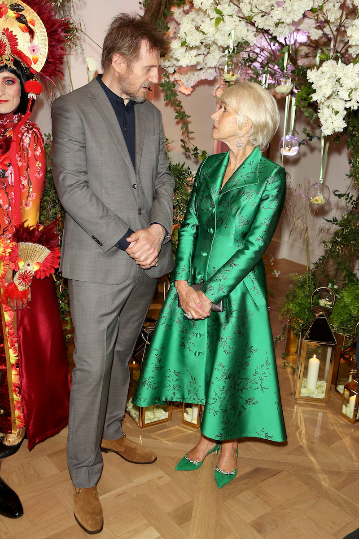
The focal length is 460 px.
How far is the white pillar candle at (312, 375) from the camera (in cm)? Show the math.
Endpoints: (315, 354), (311, 390)
Physical size ~ 22.2 cm
Size in the image = sqrt((315 - 311)**2 + (390 - 354)**2) = 36 px
Depth = focal length * physical size / size in the image = 460 * 22.2 / 36 = 283.7 cm
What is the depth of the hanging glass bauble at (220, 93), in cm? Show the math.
Endpoints: (224, 82), (216, 101)
Physical size ~ 9.9 cm
Size in the image = sqrt((224 - 216)**2 + (101 - 82)**2) = 21 px
Depth = focal length * physical size / size in the image = 460 * 9.9 / 21 = 216.9 cm
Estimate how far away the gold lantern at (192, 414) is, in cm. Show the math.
Endpoints: (193, 404), (193, 428)
Physical size ~ 13.3 cm
Size in the image = 428 - 404 = 24 px
Depth = focal length * physical size / size in the image = 460 * 13.3 / 24 = 254.9 cm
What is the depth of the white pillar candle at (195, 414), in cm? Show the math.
Endpoints: (195, 404), (194, 423)
Physical size ~ 10.3 cm
Size in the image = sqrt((195 - 194)**2 + (423 - 404)**2) = 19 px
Depth = focal length * physical size / size in the image = 460 * 10.3 / 19 = 249.4 cm
